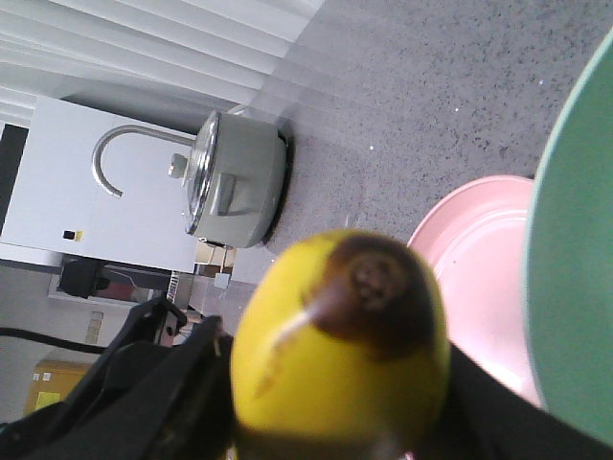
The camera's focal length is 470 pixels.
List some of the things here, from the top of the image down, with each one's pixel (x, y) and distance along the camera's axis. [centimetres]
- white window blind: [170, 62]; 129.0 cm
- pink plate: [471, 240]; 33.6 cm
- green bowl: [569, 266]; 16.6 cm

